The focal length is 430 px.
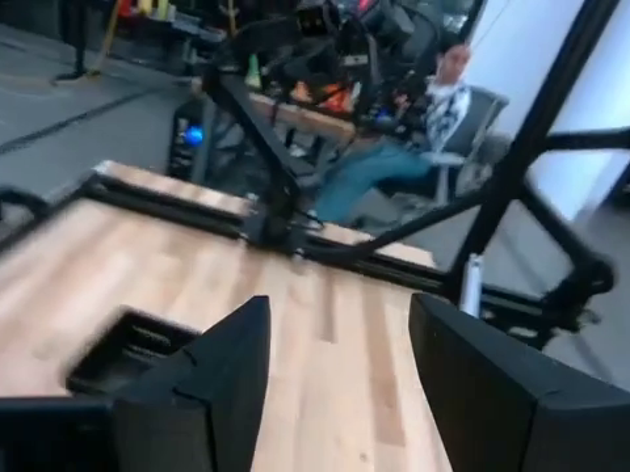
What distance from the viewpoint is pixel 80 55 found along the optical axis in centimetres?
437.7

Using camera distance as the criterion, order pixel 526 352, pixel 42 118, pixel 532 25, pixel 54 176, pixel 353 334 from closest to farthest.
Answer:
1. pixel 526 352
2. pixel 353 334
3. pixel 54 176
4. pixel 42 118
5. pixel 532 25

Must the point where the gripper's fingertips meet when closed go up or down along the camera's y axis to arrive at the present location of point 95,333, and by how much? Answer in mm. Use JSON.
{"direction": "down", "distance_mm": 101}

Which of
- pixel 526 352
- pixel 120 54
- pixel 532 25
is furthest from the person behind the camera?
pixel 120 54

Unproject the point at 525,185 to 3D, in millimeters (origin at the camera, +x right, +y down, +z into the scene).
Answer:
(399, -96, 819)

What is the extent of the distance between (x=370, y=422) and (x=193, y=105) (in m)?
2.826

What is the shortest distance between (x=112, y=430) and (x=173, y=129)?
10.146ft

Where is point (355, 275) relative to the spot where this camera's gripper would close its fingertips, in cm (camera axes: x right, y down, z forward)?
(7.0, 5.7, 71.3)

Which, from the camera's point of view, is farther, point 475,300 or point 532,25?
point 532,25

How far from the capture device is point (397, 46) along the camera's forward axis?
0.625m

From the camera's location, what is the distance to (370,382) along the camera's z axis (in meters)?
0.585

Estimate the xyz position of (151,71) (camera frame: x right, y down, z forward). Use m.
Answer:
(-1.868, -1.879, 4.783)

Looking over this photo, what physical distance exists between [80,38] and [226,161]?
2809 mm

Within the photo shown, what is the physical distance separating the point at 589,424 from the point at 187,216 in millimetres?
818

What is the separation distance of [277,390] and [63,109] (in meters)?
3.868

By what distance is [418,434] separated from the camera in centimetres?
52.8

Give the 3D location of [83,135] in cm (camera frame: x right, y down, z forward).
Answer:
(-178.3, -77.2, 319.6)

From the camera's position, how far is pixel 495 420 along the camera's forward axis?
6.9 cm

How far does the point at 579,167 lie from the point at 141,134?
3855 mm

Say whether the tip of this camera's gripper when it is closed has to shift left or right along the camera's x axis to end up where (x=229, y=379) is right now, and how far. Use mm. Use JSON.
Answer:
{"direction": "left", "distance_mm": 20}

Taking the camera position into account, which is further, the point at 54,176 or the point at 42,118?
the point at 42,118

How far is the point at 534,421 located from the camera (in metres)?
0.059

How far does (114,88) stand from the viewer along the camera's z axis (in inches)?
174.24

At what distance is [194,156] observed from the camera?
2810 millimetres

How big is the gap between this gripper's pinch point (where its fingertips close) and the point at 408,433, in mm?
483

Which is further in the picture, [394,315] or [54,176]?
[54,176]

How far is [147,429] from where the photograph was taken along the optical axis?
0.133 feet
